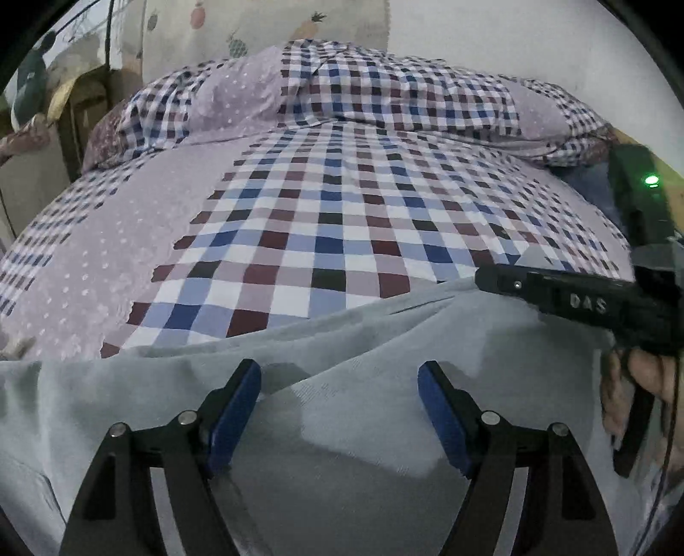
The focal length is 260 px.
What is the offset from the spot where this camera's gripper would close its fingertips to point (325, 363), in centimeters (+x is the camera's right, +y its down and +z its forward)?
(-0.5, 0.0, 0.6)

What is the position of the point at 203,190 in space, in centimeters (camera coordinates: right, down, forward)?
(-18.0, -14.5, 30.4)

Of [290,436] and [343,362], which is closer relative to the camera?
[290,436]

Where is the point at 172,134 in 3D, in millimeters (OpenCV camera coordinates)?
(-404, -403, 462)

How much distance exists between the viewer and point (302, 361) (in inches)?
5.34

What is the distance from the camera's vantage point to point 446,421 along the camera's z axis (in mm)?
78

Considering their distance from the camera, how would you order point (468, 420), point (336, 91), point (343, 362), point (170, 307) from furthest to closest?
point (336, 91), point (170, 307), point (343, 362), point (468, 420)

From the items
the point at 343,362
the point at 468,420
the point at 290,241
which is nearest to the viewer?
the point at 468,420

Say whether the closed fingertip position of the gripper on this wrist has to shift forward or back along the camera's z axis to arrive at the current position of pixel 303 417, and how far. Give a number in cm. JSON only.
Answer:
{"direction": "back", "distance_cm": 2.2}

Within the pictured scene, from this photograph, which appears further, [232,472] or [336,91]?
[336,91]

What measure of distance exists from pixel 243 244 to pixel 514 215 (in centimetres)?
34.8

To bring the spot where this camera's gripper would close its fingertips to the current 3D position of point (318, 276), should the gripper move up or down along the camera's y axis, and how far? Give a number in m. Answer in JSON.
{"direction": "up", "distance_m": 0.051}

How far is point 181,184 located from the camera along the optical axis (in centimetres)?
32.1

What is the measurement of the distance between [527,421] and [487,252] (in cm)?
18.1

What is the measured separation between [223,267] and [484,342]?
0.644 feet

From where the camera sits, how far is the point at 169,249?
22.2 centimetres

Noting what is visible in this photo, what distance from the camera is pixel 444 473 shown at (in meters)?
0.091

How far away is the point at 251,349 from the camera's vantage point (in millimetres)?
138

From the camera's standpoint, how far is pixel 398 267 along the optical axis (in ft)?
0.698

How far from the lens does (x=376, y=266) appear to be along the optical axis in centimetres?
21.1

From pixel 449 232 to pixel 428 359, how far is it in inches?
6.94

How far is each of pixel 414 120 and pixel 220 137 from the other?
1.533ft

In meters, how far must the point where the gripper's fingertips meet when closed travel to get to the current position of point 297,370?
0.020

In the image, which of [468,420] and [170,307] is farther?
[170,307]

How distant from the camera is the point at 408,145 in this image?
1.458ft

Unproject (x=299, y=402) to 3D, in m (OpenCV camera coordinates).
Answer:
(-0.017, 0.048, 0.114)

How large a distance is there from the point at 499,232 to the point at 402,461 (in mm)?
274
